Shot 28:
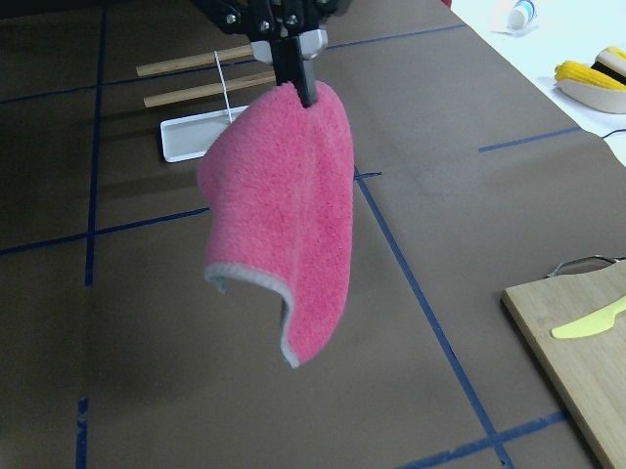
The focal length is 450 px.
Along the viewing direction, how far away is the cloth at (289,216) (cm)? 24.3
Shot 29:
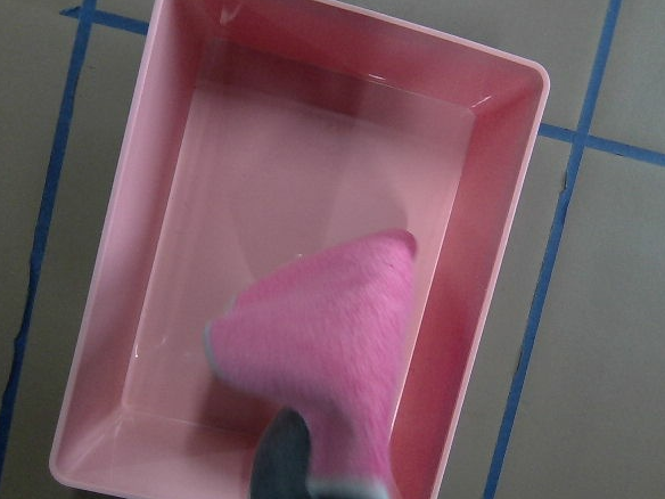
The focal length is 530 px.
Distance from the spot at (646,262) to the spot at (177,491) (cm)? 41.5
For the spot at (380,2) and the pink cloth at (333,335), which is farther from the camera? spot at (380,2)
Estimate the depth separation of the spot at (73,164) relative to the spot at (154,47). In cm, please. 9.7
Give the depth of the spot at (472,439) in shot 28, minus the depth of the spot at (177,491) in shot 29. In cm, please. 9.5
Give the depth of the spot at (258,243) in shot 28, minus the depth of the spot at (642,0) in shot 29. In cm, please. -21.6
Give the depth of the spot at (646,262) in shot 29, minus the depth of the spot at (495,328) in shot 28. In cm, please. -6.9
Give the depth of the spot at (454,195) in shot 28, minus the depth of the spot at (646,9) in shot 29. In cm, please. 23.1
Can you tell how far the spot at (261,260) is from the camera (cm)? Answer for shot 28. 21.6
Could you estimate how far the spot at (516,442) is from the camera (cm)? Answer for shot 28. 44.0
